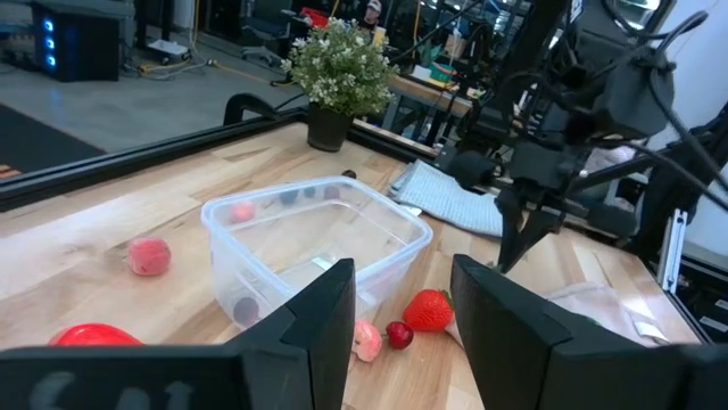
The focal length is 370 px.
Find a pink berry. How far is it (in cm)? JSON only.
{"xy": [150, 255], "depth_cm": 29.2}
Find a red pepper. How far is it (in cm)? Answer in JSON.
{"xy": [89, 334], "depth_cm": 19.1}
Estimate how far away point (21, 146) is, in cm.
185.2
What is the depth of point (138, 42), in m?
3.59
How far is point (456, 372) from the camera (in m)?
0.31
